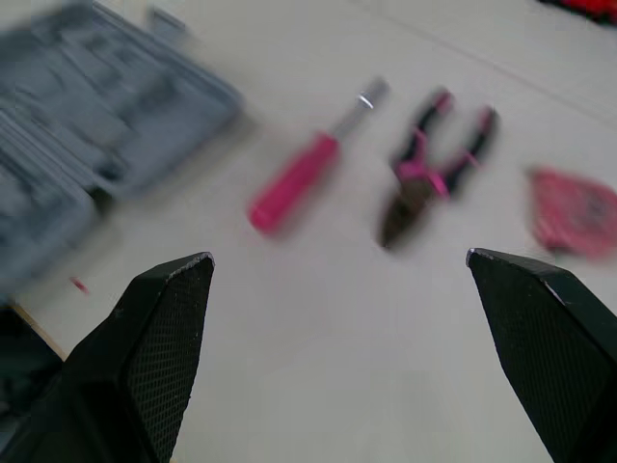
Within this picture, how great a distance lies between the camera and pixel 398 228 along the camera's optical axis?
23.2 centimetres

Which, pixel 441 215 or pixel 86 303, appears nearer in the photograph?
pixel 86 303

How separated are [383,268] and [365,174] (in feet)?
0.238

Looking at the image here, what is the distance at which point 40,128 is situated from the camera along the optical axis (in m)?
0.258

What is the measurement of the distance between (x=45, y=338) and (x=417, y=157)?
0.249 metres

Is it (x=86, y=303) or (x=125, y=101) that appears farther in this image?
(x=125, y=101)

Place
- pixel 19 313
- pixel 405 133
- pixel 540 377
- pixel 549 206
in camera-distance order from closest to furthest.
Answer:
pixel 540 377, pixel 19 313, pixel 549 206, pixel 405 133

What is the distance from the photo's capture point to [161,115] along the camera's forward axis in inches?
11.01

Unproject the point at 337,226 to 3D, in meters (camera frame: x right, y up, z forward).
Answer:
(0.018, 0.005, 0.245)

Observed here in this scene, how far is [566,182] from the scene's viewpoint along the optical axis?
252 millimetres

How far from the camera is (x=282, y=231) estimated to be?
0.792ft

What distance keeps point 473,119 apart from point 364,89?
90mm

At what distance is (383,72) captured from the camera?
1.046 ft

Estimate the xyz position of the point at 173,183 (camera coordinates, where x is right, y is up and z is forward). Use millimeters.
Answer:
(-92, 34, 253)

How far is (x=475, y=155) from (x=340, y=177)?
3.81 inches

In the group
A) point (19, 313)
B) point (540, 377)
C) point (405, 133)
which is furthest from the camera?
point (405, 133)

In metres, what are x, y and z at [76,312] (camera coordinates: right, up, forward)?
(-0.132, -0.044, 0.210)

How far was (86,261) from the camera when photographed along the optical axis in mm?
225

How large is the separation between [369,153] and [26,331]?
241mm

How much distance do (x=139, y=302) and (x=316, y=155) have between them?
20.2cm

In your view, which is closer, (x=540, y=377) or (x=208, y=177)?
(x=540, y=377)

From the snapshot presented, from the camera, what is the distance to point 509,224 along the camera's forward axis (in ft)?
0.813

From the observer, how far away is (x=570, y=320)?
2.46 inches
